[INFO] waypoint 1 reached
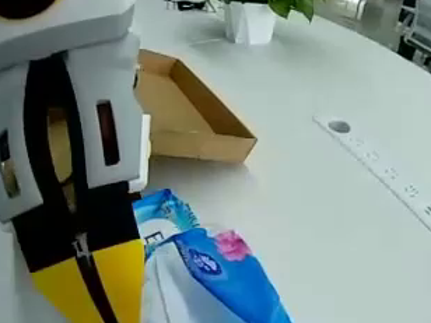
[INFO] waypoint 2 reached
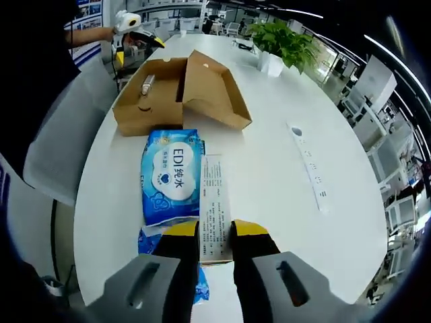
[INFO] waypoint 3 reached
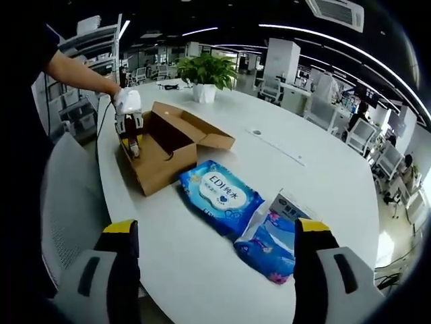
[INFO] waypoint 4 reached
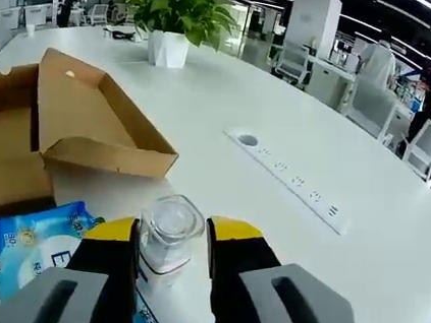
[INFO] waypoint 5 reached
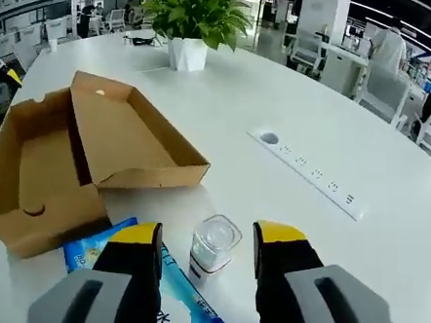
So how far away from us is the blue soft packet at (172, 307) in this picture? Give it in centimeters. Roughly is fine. 16 centimetres
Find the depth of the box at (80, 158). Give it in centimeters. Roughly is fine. 31 centimetres
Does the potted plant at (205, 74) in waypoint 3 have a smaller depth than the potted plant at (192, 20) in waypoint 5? no
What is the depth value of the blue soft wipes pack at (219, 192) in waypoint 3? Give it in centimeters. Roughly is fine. 29 centimetres
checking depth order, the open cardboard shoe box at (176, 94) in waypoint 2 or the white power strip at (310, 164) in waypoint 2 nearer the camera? the white power strip
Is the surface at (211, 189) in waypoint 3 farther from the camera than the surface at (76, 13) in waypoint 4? no
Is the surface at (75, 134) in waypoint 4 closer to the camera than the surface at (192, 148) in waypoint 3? yes
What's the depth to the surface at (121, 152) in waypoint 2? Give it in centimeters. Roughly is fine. 28 centimetres
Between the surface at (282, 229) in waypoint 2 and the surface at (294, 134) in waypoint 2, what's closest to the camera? the surface at (282, 229) in waypoint 2
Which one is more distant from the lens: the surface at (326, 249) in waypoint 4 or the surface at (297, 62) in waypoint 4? the surface at (297, 62) in waypoint 4
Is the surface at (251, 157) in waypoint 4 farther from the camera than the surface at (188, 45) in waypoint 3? no
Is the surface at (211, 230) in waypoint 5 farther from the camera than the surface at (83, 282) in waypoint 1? yes
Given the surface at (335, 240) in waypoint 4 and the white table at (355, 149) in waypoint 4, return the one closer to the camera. the surface at (335, 240) in waypoint 4
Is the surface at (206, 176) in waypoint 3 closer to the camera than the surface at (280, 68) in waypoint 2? yes
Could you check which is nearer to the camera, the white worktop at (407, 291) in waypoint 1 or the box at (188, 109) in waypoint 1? the white worktop
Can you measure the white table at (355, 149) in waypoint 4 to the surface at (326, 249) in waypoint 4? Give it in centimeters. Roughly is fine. 40 centimetres
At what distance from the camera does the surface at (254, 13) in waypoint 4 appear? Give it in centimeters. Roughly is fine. 519 centimetres
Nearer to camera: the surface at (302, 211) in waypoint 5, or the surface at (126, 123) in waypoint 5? the surface at (302, 211) in waypoint 5
